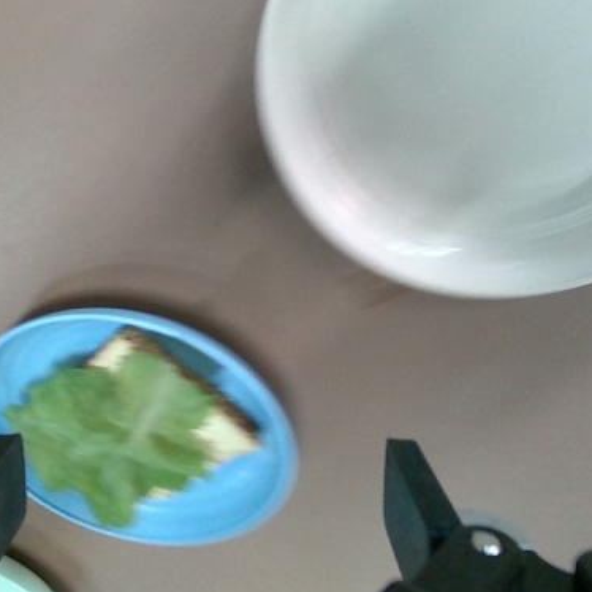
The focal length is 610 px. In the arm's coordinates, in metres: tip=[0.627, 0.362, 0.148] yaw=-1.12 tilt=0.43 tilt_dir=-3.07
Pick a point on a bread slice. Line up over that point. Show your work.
Bread slice: pixel (227, 432)
Spot straight below the gripper: (277, 200)
Error right in the image ≈ -0.026 m
Error up in the image ≈ -0.147 m
Image right, in the arm's axes = (cos(yaw), sin(yaw)) = (cos(-1.12), sin(-1.12)) = (0.436, -0.900)
Image up, in the arm's axes = (-sin(yaw), cos(yaw)) = (0.900, 0.436)
Move = error right × image right + error up × image up = -0.026 × (0.436, -0.900) + (-0.147) × (0.900, 0.436) = (-0.144, -0.041) m
New position = tip + move = (0.627, 0.362) + (-0.144, -0.041) = (0.483, 0.321) m
Distance to move = √((-0.144)² + (-0.041)²) = 0.150 m
Already lined up (within 0.02 m)? 0.150 ≥ 0.02, so no
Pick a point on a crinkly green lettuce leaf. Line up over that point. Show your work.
Crinkly green lettuce leaf: pixel (108, 436)
Spot straight below the gripper: (277, 200)
Error right in the image ≈ -0.095 m
Error up in the image ≈ -0.151 m
Image right, in the arm's axes = (cos(yaw), sin(yaw)) = (cos(-1.12), sin(-1.12)) = (0.436, -0.900)
Image up, in the arm's axes = (-sin(yaw), cos(yaw)) = (0.900, 0.436)
Move = error right × image right + error up × image up = -0.095 × (0.436, -0.900) + (-0.151) × (0.900, 0.436) = (-0.177, 0.020) m
New position = tip + move = (0.627, 0.362) + (-0.177, 0.020) = (0.450, 0.382) m
Distance to move = √((-0.177)² + 0.020²) = 0.178 m
Already lined up (within 0.02 m)? 0.178 ≥ 0.02, so no
